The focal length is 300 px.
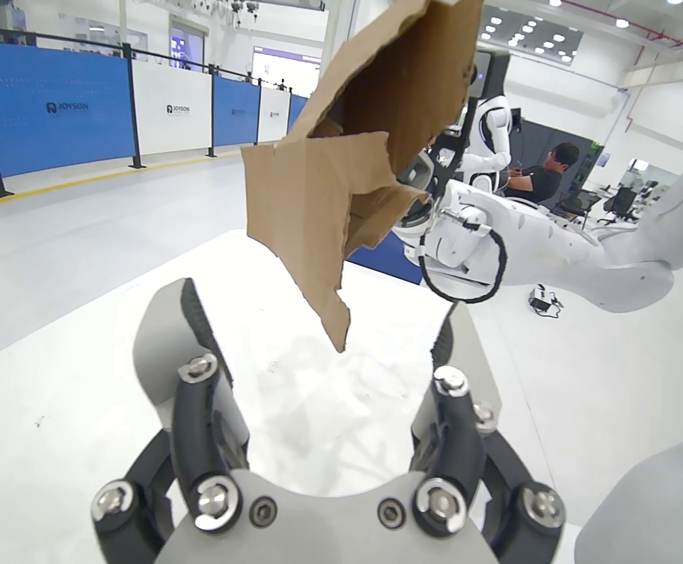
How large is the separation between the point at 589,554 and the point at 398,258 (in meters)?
0.62

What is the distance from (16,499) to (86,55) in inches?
138.39

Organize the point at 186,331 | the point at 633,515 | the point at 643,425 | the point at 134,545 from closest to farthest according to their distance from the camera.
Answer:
the point at 134,545, the point at 186,331, the point at 633,515, the point at 643,425

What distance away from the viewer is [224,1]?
16.850 feet

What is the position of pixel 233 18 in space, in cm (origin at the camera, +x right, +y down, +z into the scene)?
(-193.1, -471.5, 534.6)

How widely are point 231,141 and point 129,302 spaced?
4627 millimetres

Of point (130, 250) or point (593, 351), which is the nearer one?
point (130, 250)

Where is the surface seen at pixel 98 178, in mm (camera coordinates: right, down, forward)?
(-2332, -1009, 2761)

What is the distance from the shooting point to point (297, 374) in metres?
0.42

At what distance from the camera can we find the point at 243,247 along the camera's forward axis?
28.02 inches

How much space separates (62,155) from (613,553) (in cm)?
376.5

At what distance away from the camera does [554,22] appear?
5246 mm

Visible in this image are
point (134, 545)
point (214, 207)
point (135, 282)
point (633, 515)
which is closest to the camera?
point (134, 545)

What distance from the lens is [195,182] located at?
3.20m

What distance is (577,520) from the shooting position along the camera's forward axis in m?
1.02

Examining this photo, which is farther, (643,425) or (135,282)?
(643,425)

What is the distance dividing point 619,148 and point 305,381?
24.852 feet

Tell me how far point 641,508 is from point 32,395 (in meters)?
0.64

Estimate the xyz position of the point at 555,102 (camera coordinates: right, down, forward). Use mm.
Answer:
(3896, -3268, 5606)

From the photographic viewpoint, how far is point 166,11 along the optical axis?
4698 mm

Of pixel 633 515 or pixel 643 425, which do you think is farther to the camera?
pixel 643 425

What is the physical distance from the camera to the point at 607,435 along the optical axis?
4.734 feet

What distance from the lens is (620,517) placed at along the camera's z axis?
0.28m
